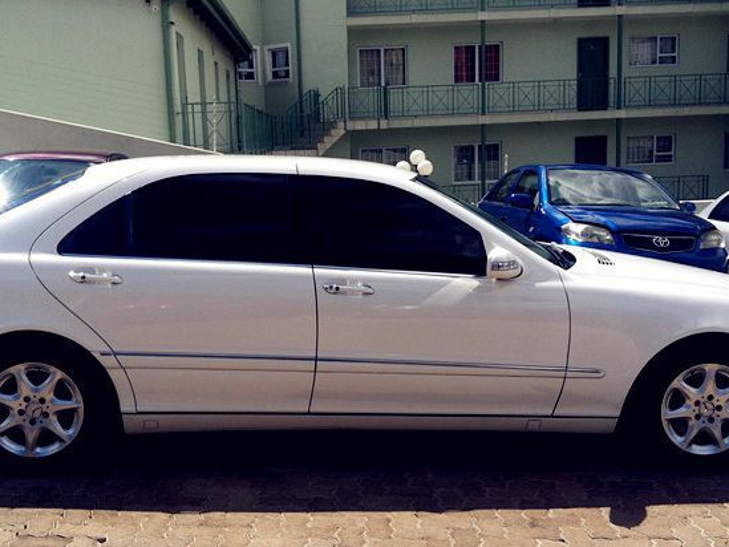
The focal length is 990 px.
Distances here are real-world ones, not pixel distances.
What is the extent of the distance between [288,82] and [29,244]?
26034mm

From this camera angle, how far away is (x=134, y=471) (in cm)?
506

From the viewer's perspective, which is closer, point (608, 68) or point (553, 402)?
point (553, 402)

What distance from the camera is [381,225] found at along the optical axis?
16.8 feet

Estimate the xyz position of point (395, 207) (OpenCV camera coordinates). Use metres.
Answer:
(0.16, -0.34, 5.17)

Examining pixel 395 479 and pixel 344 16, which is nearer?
pixel 395 479

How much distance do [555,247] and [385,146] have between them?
25254mm

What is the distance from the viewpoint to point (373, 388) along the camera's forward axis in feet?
16.2

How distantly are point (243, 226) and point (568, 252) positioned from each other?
190cm

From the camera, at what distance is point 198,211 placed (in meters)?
5.05

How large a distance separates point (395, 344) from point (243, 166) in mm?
1228

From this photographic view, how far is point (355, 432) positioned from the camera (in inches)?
229

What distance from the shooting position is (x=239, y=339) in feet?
15.9

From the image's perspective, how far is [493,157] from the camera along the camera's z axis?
31391mm

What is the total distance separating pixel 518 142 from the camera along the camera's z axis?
3130 centimetres

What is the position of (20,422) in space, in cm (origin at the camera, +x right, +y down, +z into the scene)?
(-171, 74, 484)

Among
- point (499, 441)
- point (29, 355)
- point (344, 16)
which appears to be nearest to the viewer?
point (29, 355)

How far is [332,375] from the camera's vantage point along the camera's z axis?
16.1 ft

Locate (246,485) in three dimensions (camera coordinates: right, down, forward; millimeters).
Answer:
(-596, 1067, 4930)

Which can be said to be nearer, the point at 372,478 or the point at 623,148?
the point at 372,478

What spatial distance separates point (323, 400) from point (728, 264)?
738 cm

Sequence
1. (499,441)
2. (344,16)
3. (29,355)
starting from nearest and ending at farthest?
(29,355) < (499,441) < (344,16)

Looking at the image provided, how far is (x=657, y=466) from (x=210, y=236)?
2.66m
